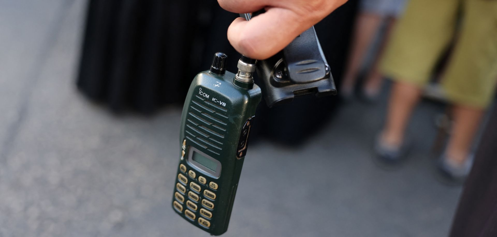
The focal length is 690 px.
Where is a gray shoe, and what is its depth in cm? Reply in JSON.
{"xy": [389, 151], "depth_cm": 312.2}
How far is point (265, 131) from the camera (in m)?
3.012
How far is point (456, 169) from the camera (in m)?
3.049
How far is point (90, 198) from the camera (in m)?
2.448
